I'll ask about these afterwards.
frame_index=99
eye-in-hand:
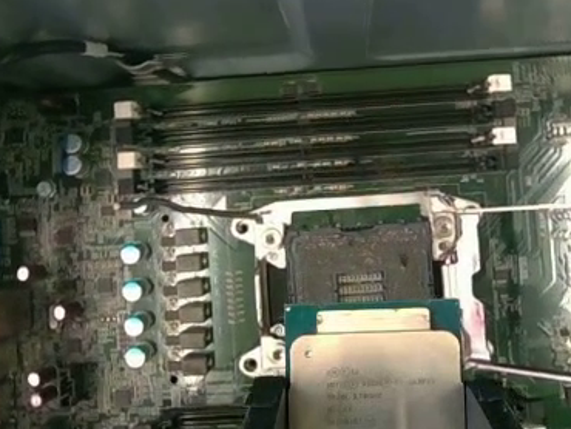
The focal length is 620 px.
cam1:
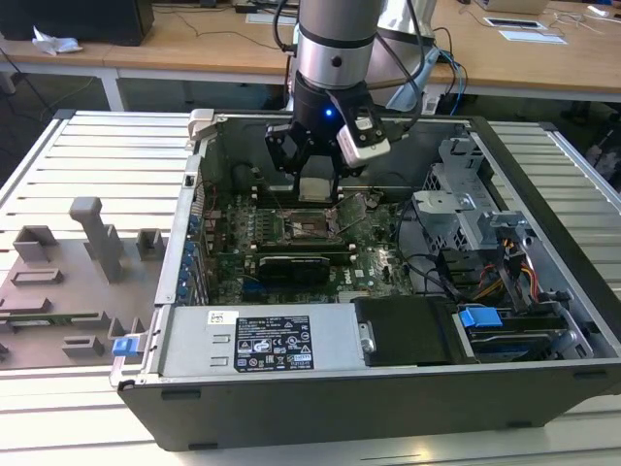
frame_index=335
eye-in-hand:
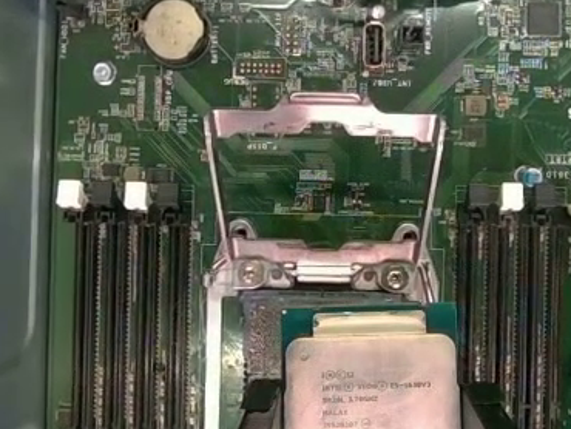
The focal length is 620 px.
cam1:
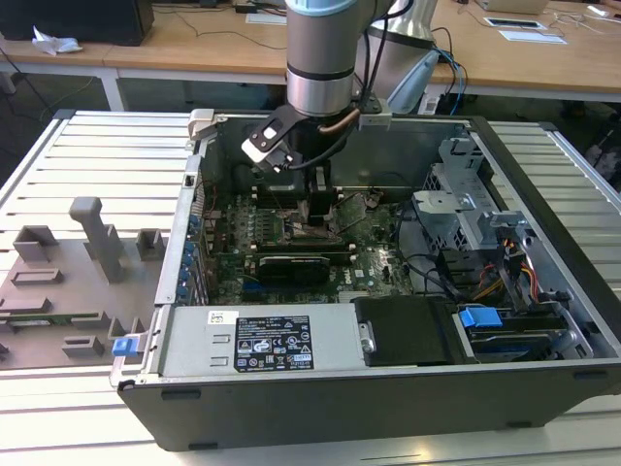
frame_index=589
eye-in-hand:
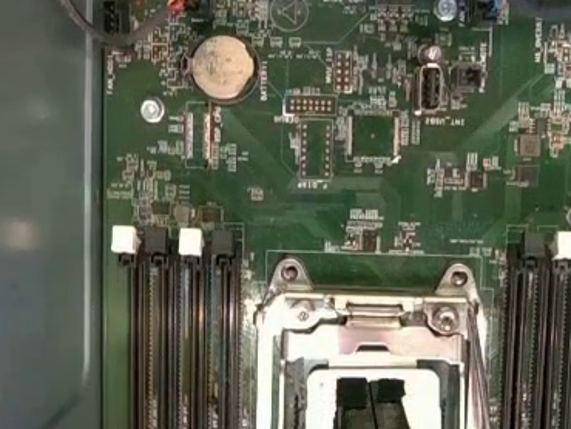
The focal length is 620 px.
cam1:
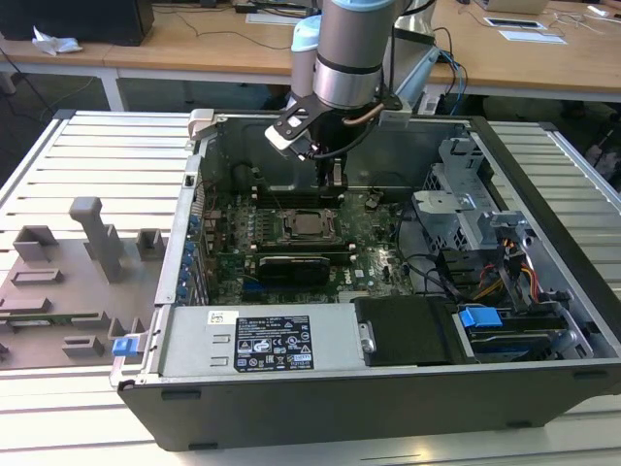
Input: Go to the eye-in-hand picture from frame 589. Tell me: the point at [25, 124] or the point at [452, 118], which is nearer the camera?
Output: The point at [25, 124].
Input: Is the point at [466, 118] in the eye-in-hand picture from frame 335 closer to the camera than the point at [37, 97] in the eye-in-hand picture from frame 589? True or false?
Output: False.
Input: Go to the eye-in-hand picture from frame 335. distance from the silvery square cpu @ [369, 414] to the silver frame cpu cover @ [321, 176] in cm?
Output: 7.9 cm.
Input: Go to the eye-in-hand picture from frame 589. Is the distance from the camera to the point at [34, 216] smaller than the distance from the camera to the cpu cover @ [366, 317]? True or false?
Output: True.
